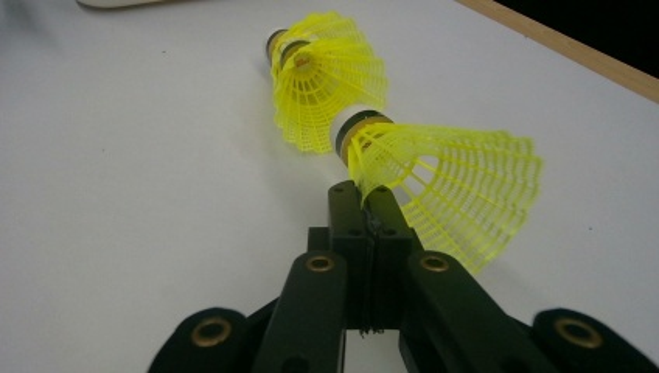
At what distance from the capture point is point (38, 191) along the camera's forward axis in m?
0.165

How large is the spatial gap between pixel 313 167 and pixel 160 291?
0.096 meters

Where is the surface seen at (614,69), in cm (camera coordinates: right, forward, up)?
(28.6, 33.5, 11.7)

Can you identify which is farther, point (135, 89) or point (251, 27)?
point (251, 27)

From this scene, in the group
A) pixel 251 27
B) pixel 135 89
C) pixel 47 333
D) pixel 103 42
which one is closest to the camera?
pixel 47 333

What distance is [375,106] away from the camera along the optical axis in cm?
22.5

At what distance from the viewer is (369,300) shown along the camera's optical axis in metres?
0.081

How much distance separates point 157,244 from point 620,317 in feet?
0.691

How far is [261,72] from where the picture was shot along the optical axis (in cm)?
24.5

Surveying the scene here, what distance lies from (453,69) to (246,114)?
17.0 cm

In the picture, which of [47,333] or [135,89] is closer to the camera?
[47,333]

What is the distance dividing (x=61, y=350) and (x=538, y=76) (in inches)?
13.57

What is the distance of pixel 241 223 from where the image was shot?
163 mm

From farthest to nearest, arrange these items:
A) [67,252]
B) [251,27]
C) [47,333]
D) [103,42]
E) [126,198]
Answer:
[251,27], [103,42], [126,198], [67,252], [47,333]

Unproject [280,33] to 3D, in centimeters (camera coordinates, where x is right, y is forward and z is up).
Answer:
(-3.2, 22.4, 10.2)

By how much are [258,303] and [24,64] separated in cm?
23.6

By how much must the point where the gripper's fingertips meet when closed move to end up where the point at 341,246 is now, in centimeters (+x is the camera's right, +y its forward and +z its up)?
(-0.6, -3.5, -0.7)

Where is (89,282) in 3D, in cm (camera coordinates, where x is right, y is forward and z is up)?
(-9.9, 13.9, -4.0)

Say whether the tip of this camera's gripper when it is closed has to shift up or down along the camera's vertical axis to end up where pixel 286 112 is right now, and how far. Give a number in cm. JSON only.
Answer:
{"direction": "up", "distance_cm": 5.0}

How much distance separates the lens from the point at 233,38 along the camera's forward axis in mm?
271

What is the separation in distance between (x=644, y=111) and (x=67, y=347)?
382mm

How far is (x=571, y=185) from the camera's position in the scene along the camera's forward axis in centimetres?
20.0

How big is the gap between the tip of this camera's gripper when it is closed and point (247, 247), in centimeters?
6.7

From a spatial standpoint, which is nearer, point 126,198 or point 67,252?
point 67,252

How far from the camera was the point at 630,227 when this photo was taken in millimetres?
183

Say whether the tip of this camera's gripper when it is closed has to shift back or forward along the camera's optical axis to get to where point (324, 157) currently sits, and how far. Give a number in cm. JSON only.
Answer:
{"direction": "forward", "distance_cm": 8.4}

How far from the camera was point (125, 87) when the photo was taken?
0.220 meters
